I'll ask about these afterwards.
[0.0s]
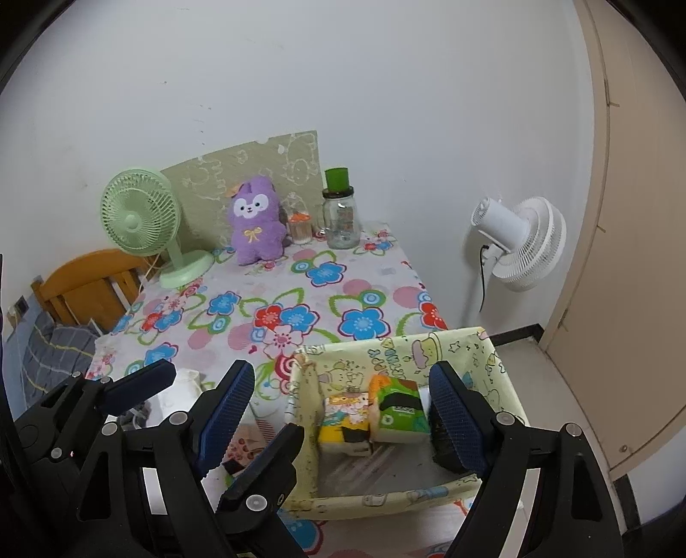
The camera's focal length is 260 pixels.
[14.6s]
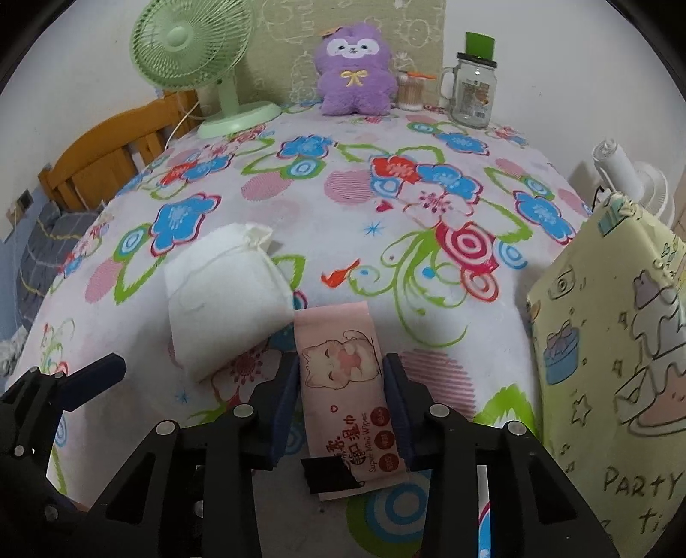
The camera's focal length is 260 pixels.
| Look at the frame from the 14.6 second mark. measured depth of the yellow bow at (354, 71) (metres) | 0.319 |
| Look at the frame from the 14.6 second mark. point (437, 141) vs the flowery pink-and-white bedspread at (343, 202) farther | point (437, 141) |
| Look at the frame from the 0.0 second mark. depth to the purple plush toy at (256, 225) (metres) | 0.584 |
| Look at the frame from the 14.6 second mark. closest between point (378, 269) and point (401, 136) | point (378, 269) |
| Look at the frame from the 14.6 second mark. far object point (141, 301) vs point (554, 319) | point (141, 301) |
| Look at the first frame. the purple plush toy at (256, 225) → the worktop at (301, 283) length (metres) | 0.194 |
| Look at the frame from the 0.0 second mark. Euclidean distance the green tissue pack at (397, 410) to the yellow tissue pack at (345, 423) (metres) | 0.051 |
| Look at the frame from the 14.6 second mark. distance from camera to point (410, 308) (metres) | 0.148 |
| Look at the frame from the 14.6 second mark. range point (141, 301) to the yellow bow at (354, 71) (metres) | 0.440 |
